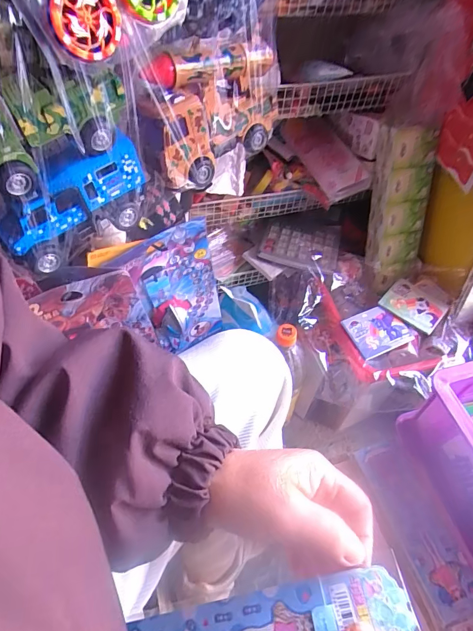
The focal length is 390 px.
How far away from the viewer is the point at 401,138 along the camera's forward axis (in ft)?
1.850

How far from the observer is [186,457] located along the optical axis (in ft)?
0.769

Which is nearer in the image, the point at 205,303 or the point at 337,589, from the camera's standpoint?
the point at 337,589

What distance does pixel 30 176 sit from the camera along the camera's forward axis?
1.032 feet

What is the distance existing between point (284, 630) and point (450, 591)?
0.548 feet

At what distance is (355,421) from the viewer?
1.958 feet

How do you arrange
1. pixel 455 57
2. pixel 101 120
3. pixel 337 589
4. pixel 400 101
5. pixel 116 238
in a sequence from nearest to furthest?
pixel 337 589 < pixel 101 120 < pixel 116 238 < pixel 455 57 < pixel 400 101

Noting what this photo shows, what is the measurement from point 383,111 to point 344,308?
0.316 meters

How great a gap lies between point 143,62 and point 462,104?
1.419 feet

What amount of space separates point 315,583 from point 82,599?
128 mm

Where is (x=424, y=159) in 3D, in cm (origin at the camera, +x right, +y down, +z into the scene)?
(27.6, -23.0, 58.0)

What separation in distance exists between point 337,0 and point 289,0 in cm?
7.0

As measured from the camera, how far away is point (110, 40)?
9.81 inches

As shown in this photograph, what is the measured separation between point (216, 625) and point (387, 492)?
18.4 centimetres

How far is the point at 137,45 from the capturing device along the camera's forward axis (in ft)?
1.002

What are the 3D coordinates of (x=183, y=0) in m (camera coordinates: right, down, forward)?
(-0.036, -0.213, 0.266)

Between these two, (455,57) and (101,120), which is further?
(455,57)

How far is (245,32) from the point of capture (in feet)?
1.209

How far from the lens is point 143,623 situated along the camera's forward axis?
251 millimetres

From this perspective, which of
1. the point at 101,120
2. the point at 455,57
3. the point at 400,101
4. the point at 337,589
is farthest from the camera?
the point at 400,101

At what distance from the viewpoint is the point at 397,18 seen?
0.521 m

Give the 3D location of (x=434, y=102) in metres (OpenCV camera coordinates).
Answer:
(0.279, -0.300, 0.556)

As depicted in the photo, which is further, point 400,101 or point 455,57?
point 400,101
